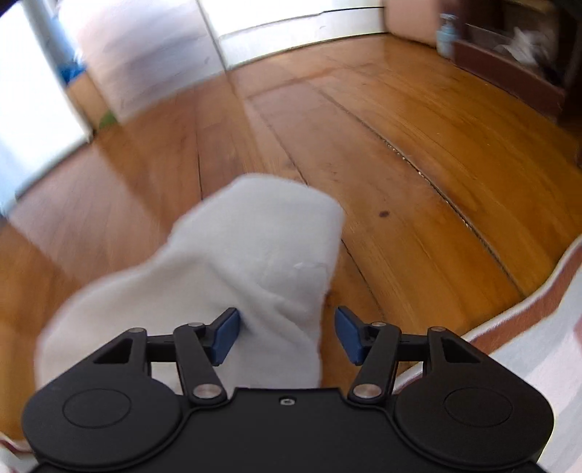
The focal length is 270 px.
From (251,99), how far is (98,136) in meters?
0.737

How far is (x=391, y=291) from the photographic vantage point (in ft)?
0.810

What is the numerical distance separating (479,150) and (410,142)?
12.2 cm

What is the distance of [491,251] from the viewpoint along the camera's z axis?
0.782ft

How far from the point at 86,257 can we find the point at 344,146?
48.6 cm

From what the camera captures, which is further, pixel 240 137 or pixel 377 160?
pixel 240 137

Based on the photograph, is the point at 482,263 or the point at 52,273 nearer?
the point at 482,263

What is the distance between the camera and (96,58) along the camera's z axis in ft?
1.893

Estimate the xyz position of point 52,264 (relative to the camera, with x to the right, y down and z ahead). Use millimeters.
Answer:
(-497, 20, 429)

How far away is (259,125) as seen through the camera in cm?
51.2

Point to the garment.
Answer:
(255,262)

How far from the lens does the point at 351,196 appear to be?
33.2 centimetres

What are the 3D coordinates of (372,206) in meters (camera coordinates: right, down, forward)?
(0.105, -0.059, 0.315)

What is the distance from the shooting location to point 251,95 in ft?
2.150

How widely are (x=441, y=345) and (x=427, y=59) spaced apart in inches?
39.13

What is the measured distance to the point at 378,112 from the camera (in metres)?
0.454

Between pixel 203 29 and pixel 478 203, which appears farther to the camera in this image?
pixel 203 29

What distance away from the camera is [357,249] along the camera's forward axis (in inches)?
11.14

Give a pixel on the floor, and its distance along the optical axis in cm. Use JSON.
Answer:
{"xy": [418, 146], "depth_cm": 36.9}
